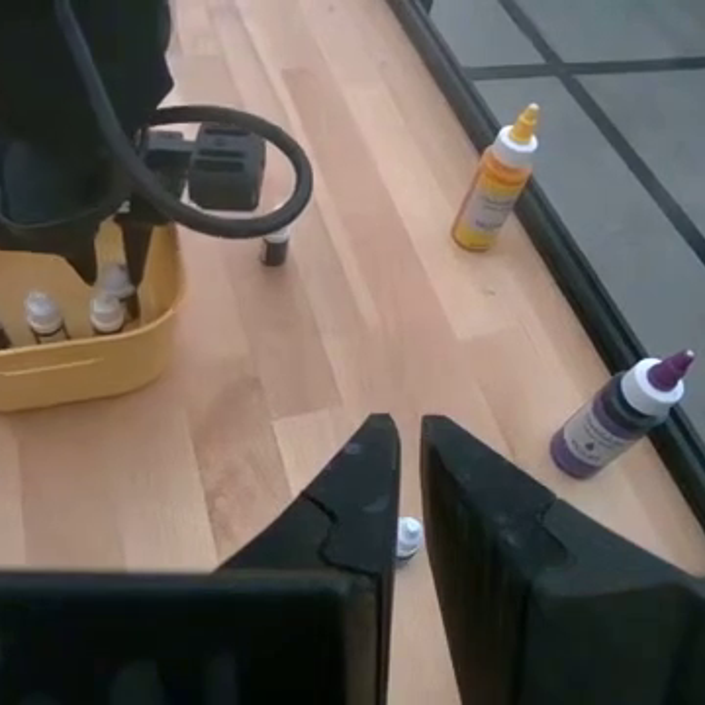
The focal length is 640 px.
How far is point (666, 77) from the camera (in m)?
2.32
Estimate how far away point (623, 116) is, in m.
2.12
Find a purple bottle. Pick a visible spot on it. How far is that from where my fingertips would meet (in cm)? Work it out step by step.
Where the fingertips would meet: pixel (402, 460), depth ≈ 10.9 cm
Purple bottle: pixel (611, 422), depth ≈ 34.9 cm
Forward = object depth − fingertip depth = 34.9 − 10.9 = 24.0 cm
Right of the fingertips ≈ 13.8 cm
Down from the fingertips ≈ 2.0 cm
Straight-line distance = √(forward² + right² + down²) = √(24.0² + 13.8² + 2.0²) = 27.8 cm
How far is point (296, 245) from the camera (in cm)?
46.5
